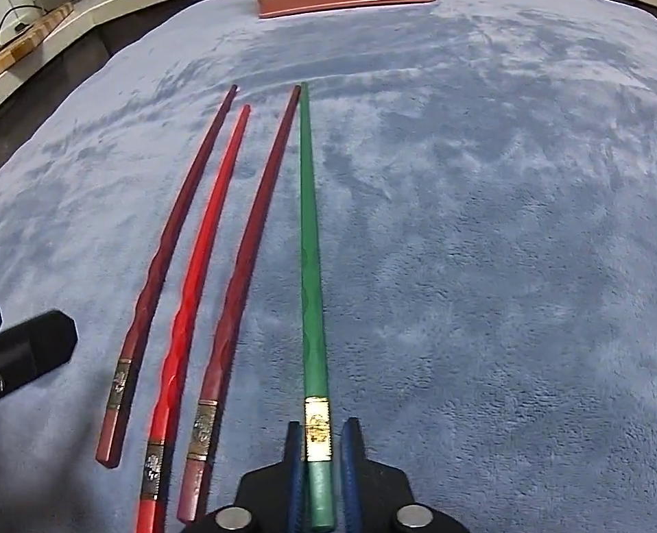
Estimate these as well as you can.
[request] Quick one: depth of the spot at pixel (19, 473)? Round it. Tell me briefly.
[reply] It's roughly 5 inches from the lens.
[request] How long would a straight line from the spot at pixel (247, 118) to the spot at pixel (159, 112) be? Round it. Tell me briefly.
[reply] Approximately 3 inches.
[request] Report the depth value at the spot at pixel (217, 220). Round it. Tell me briefly.
[reply] Close to 7 inches.
[request] Measure how far the spot at pixel (19, 473) and the spot at pixel (497, 164) are from each other. Round it. Tell me briefly.
[reply] Close to 10 inches.
